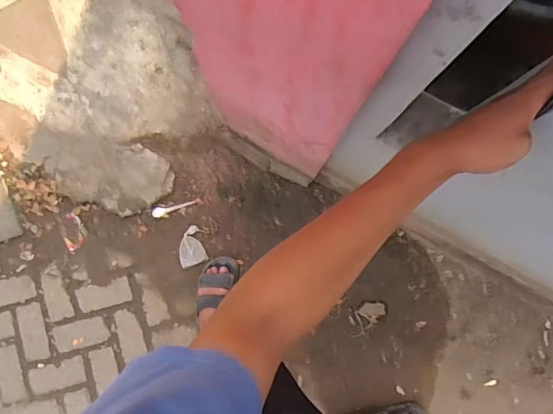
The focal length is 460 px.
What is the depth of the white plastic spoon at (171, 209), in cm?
150.9
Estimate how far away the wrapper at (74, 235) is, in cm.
156.3
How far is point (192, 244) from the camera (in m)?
1.50
